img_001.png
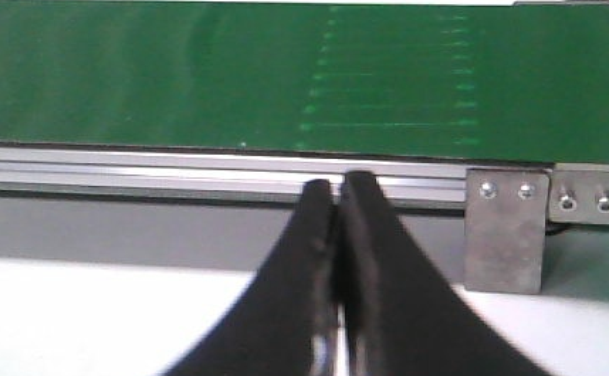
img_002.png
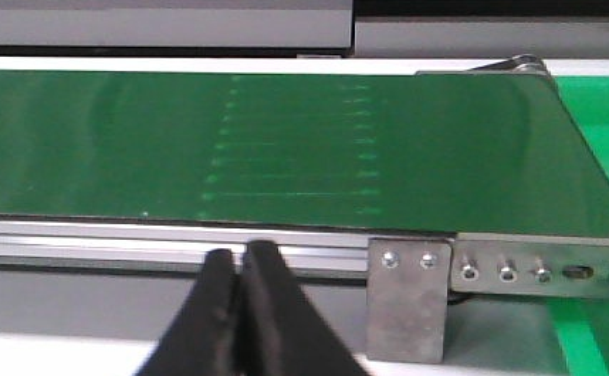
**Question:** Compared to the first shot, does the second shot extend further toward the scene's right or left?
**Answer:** right

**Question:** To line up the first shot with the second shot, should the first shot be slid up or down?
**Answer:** down

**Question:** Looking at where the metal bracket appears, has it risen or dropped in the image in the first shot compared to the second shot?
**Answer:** risen

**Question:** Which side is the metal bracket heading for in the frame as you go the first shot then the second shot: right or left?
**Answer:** left

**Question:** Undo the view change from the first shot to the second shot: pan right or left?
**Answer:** left

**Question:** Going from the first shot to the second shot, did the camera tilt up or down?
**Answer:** up

